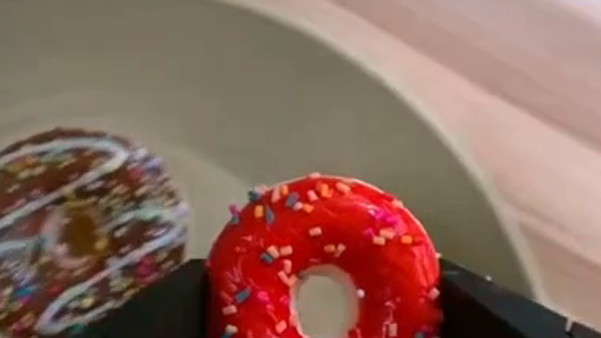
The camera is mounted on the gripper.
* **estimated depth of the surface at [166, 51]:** 0.12 meters
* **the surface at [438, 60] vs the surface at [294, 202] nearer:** The surface at [294, 202]
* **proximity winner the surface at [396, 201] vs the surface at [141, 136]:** The surface at [396, 201]
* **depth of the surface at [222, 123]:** 0.13 meters
